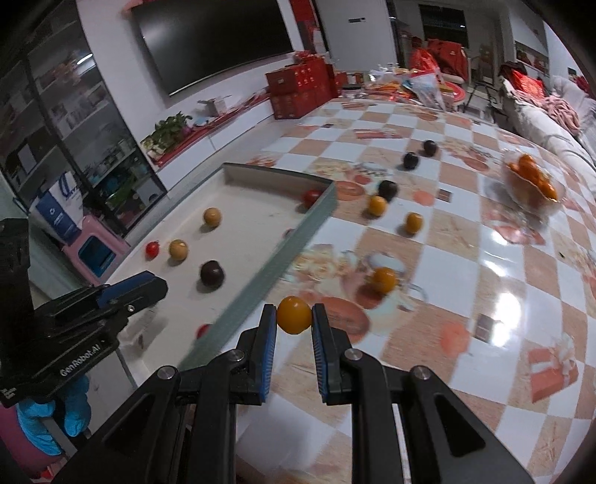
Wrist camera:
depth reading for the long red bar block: not found
the surface at (245,362) z distance from camera: 76 millimetres
the yellow-orange fruit at (294,315) → the surface at (326,131) length: 419 millimetres
pink stool position in the image: (98,250)
